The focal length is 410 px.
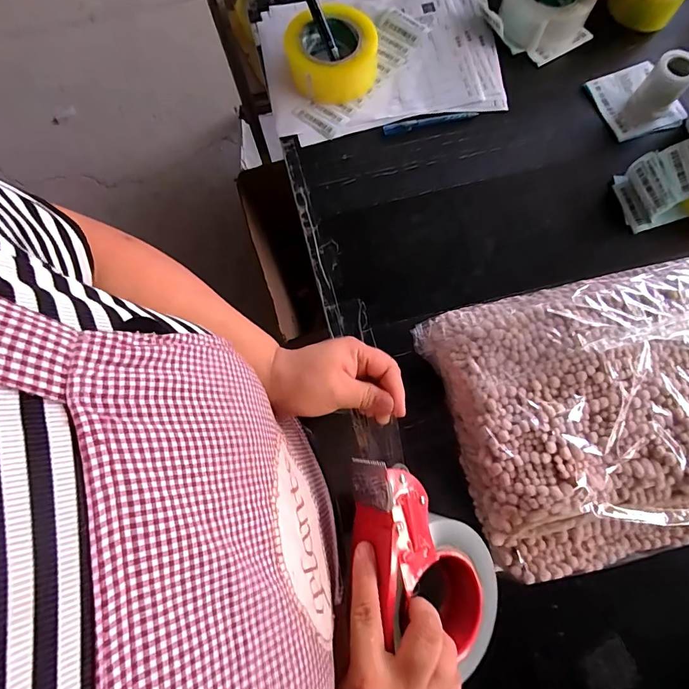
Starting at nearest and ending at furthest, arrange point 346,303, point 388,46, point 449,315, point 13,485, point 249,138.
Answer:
point 13,485
point 449,315
point 346,303
point 388,46
point 249,138

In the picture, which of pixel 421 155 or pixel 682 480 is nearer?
pixel 682 480

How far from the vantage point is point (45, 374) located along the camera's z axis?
0.169 metres

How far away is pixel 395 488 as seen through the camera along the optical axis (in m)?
0.315

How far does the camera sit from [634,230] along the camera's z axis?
1.624 feet

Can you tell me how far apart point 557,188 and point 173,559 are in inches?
22.16

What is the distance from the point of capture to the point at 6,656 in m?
0.145

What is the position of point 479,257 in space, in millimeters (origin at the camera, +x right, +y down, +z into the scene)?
(166, -108, 485)

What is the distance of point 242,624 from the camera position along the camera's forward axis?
199 mm

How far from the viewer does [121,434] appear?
183 mm

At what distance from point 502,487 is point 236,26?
1045mm

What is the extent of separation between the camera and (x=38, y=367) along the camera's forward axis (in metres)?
0.168

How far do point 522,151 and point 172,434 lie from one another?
0.548m

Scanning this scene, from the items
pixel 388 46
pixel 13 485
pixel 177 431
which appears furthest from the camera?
pixel 388 46

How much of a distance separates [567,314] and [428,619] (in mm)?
299

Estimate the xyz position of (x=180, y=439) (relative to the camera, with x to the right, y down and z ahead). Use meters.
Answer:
(-0.079, 0.046, 0.204)

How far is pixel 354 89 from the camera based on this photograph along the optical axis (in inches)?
21.78

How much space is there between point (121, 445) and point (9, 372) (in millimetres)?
50

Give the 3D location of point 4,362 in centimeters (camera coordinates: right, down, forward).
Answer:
(-12.7, 0.6, 16.0)

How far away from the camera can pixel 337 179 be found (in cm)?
53.2

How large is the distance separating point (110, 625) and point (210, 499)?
0.059 metres

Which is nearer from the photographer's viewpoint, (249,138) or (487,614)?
(487,614)

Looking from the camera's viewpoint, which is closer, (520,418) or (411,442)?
(520,418)
